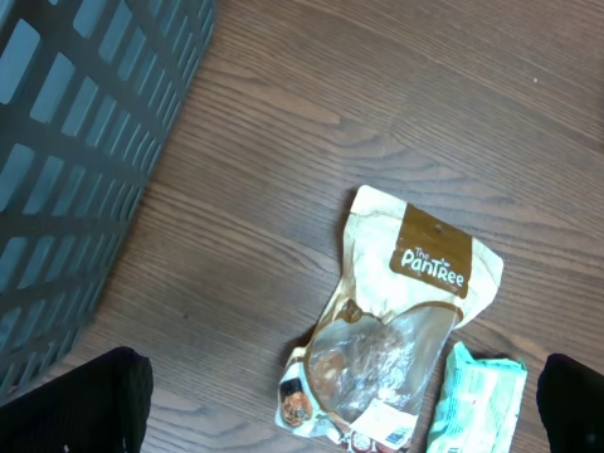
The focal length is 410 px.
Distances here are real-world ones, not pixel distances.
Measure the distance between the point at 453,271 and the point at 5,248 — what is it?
0.937 ft

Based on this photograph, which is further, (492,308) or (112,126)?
(492,308)

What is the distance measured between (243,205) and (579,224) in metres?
0.328

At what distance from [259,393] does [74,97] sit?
0.908ft

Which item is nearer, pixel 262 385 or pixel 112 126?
pixel 112 126

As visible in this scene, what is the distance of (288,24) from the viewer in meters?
0.379

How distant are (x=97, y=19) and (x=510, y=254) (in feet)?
1.203

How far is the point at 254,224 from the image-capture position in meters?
0.370

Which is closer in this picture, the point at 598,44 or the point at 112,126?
the point at 112,126

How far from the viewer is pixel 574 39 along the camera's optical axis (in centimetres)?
38.9

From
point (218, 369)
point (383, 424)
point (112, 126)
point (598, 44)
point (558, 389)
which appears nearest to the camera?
point (558, 389)

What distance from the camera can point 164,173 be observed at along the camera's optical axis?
1.210ft

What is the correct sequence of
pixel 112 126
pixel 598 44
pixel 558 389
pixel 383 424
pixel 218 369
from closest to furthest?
pixel 558 389, pixel 112 126, pixel 383 424, pixel 218 369, pixel 598 44

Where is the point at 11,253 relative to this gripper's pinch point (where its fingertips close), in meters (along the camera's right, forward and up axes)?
(-0.135, 0.095, 0.022)

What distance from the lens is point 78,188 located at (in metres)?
0.229

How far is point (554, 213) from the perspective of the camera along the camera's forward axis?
1.248ft

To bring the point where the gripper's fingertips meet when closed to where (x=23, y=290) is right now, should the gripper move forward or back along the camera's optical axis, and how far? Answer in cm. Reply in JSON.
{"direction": "forward", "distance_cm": 12.0}

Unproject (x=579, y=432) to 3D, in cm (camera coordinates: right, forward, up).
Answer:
(5.6, 7.6, -4.2)

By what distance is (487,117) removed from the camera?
1.253 ft

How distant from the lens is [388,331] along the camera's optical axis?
33.1 centimetres

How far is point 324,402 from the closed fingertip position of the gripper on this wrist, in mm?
257

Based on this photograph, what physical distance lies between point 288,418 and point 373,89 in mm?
297

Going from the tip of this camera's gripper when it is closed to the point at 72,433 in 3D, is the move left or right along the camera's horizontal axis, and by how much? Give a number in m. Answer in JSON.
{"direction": "left", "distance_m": 0.050}

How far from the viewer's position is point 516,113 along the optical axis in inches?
15.09

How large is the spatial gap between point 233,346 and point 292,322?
5.5 cm

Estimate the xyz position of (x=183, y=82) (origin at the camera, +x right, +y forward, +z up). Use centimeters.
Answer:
(-9.3, 33.1, 11.3)

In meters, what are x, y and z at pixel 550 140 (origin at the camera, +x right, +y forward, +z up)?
(0.247, 0.383, 0.086)
